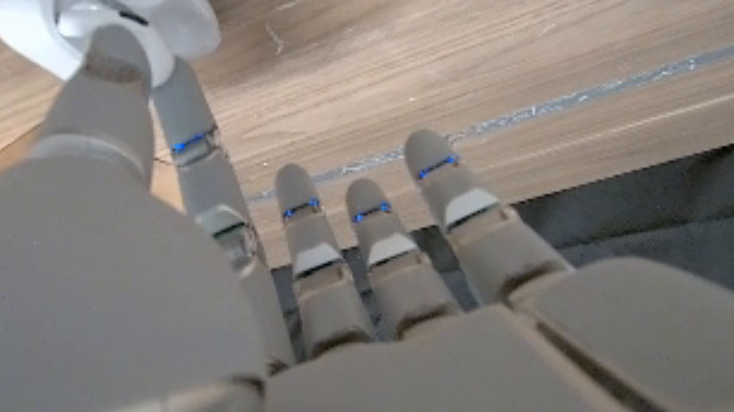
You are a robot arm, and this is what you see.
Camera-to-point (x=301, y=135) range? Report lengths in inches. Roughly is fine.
12 inches
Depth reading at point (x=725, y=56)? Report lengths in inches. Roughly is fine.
15 inches
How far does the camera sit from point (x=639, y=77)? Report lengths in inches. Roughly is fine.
15 inches
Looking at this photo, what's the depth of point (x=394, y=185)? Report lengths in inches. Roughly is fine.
17 inches
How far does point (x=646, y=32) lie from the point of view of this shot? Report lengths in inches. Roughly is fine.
12 inches
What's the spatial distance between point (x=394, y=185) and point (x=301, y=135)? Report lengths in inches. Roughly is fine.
6 inches
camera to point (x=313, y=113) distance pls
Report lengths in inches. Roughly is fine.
11 inches
